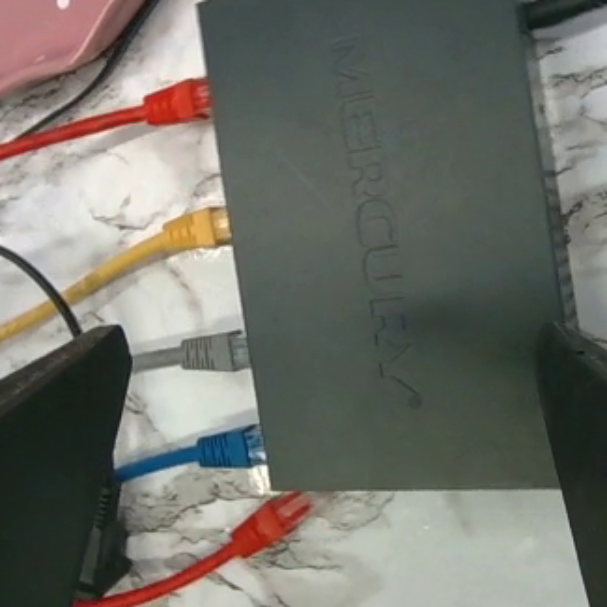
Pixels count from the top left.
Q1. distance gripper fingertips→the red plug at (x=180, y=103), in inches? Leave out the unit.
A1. 5.3

